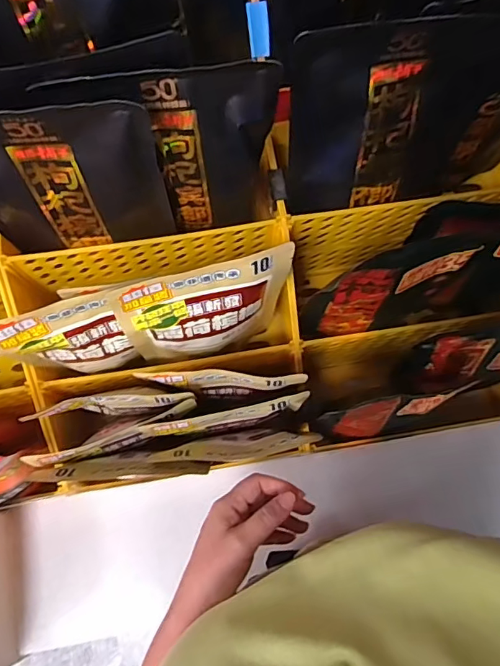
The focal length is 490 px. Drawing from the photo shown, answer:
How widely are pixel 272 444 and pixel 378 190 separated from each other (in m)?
0.246

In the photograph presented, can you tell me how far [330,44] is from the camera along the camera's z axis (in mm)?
320

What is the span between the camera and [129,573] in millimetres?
585

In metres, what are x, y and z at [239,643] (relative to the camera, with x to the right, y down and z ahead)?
(-0.006, 0.182, 0.286)

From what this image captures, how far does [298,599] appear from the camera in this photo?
0.998 ft

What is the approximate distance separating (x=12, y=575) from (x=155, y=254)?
41.0 centimetres

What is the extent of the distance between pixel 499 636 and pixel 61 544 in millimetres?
502

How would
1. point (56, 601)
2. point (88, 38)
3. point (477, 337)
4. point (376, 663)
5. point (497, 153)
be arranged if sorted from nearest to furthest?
point (376, 663) → point (88, 38) → point (477, 337) → point (497, 153) → point (56, 601)

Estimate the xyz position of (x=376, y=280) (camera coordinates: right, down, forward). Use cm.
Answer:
(10.0, -4.1, 38.6)

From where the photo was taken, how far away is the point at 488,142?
0.465 metres

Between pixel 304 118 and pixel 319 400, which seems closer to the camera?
pixel 304 118

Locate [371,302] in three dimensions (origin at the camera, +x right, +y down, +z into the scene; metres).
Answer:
(0.106, -0.027, 0.426)

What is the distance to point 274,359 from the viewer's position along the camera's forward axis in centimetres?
50.3

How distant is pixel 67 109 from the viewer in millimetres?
299

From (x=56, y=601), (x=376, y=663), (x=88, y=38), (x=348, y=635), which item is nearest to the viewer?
(x=376, y=663)

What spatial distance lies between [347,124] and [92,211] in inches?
8.35

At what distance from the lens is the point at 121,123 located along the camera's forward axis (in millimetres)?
308

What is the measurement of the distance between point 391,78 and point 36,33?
25.5cm

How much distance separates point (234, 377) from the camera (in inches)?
16.71

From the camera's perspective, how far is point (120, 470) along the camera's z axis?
416mm

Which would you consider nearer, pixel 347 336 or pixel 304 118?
pixel 304 118

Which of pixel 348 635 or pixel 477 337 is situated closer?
pixel 348 635

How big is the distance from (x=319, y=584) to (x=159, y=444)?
0.711ft
